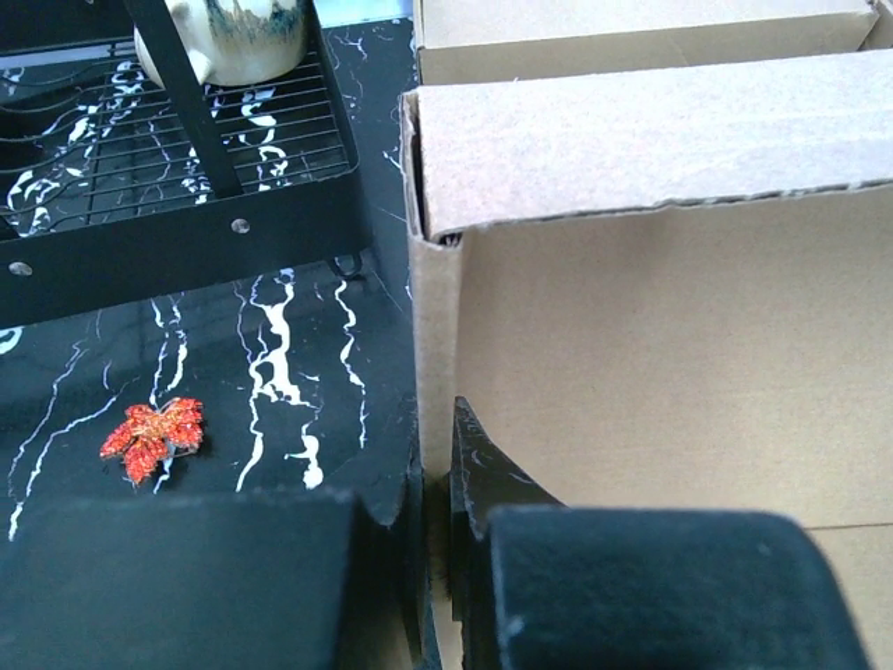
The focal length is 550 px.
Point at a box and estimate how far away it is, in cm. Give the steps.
Position in the image: (509, 41)
Edges: (416, 41), (861, 41)
Size in pixels = 861 - 416 = 445 px
Physical size ≈ 25.9 cm
Depth = focal length * physical size / size in pixels = 550 * 25.9 / 445 = 32.0 cm
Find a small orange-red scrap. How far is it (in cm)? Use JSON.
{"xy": [154, 436], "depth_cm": 25.2}
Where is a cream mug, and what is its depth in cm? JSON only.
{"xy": [240, 42], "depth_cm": 34.6}
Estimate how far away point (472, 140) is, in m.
0.090
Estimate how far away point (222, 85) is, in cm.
37.7
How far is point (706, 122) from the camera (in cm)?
8.9
